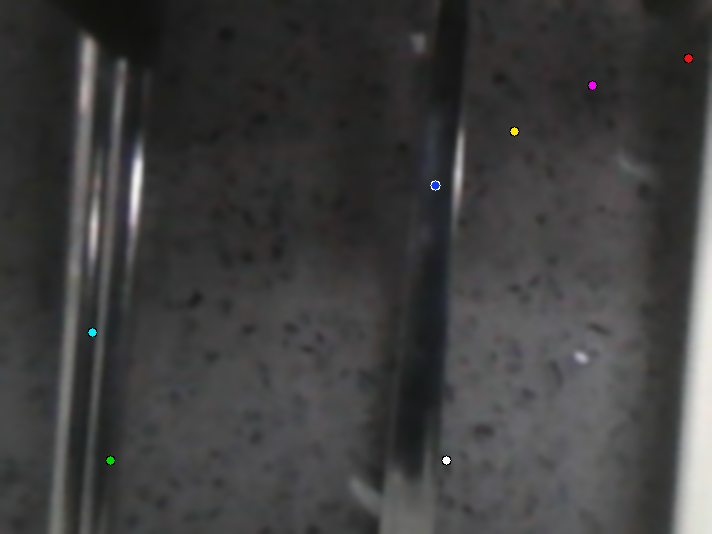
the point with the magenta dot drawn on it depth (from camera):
0.152 m.
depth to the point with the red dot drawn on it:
0.151 m.
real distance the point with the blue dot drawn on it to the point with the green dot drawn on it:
0.064 m.
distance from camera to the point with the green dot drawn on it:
0.157 m.
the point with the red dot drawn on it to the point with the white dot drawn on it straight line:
0.070 m.
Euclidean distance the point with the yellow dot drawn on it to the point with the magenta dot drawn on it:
0.014 m.
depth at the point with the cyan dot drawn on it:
0.159 m.
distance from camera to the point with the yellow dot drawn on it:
0.153 m.
